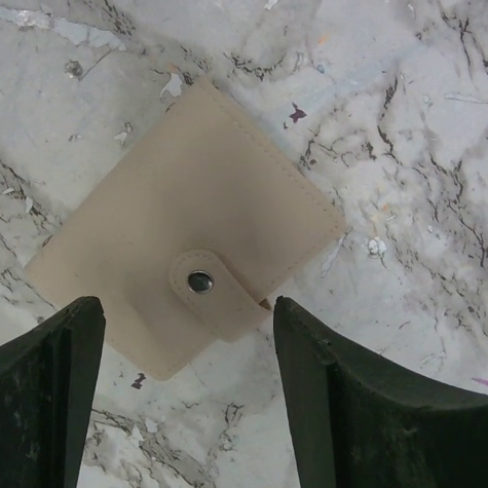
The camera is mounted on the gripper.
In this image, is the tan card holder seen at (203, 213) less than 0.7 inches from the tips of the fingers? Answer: No.
